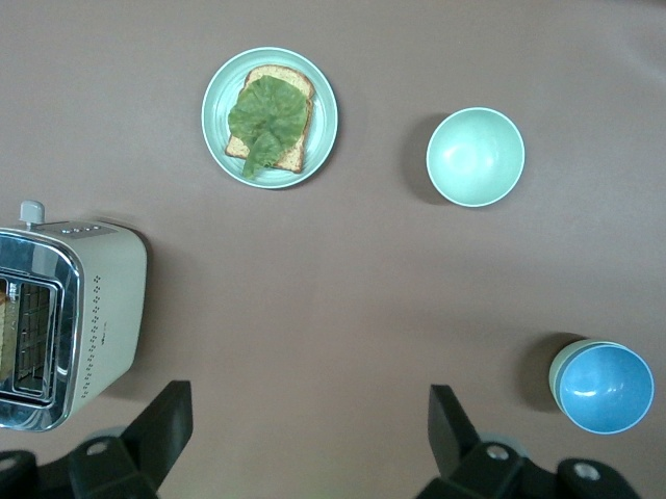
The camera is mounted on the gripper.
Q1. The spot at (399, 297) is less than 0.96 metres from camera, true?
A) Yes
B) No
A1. A

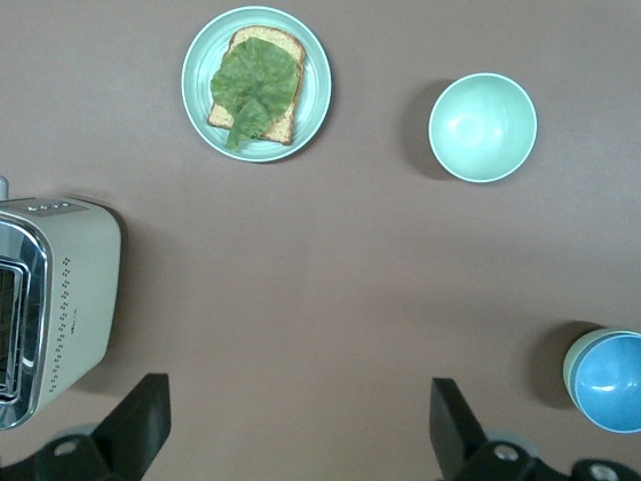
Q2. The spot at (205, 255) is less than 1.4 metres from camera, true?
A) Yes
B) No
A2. A

